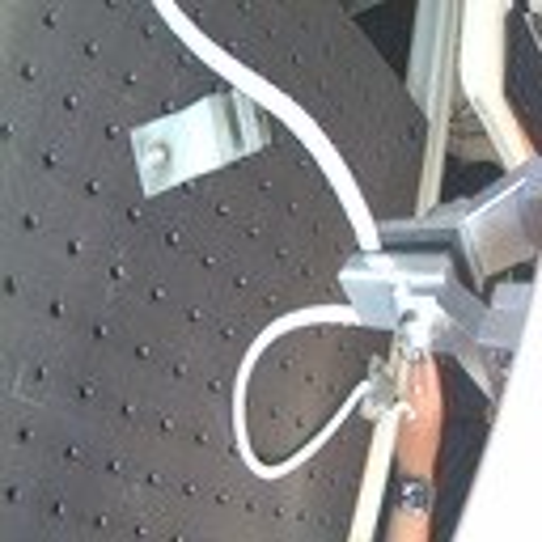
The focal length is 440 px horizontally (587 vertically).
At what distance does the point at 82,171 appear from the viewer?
213mm

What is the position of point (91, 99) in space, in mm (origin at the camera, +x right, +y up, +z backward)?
(-92, 67, -214)

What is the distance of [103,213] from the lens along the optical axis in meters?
0.221

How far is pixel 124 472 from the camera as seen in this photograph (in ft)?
0.749

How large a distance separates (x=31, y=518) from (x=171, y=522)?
0.083 m

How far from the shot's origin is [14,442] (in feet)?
0.629

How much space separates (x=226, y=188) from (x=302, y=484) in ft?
0.553

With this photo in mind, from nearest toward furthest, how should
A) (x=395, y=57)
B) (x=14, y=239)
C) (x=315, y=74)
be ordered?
(x=14, y=239) → (x=315, y=74) → (x=395, y=57)

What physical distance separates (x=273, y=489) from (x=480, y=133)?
133.4 cm

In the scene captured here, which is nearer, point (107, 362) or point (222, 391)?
point (107, 362)

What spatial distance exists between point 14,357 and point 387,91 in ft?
1.053

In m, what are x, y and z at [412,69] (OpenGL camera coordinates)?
(0.166, 0.171, -0.469)

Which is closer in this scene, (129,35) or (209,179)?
(129,35)

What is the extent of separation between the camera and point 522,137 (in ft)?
2.006

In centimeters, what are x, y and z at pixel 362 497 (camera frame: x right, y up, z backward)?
(8.1, -14.6, -35.6)

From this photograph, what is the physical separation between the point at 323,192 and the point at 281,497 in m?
0.166

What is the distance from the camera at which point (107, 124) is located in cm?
22.1

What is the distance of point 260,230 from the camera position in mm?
283

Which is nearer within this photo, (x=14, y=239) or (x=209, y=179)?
(x=14, y=239)

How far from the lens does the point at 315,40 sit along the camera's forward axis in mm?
312

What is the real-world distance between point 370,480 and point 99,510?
0.773 feet

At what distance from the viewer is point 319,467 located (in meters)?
0.320

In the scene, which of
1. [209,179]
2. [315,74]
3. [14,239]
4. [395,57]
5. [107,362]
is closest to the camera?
[14,239]
